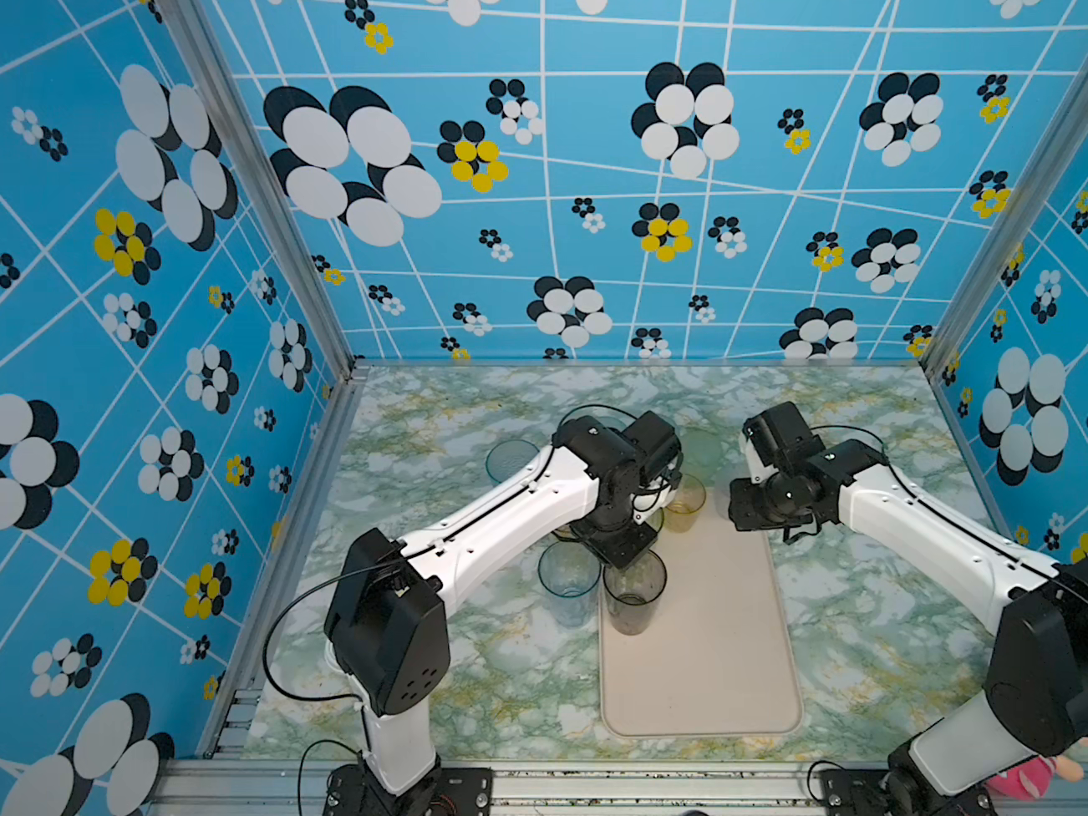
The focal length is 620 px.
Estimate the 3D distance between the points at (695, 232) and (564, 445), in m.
0.62
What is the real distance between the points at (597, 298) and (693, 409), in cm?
27.7
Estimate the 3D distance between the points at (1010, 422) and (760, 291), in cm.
47.5
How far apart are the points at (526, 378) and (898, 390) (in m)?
0.71
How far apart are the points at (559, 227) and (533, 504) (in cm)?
65.2
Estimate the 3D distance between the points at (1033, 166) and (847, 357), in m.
0.44
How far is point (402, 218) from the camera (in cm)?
102.8
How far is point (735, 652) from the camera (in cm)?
85.7
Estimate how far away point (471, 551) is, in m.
0.49
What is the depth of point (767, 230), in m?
1.06
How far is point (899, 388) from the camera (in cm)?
118.6
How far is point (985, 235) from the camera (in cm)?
103.8
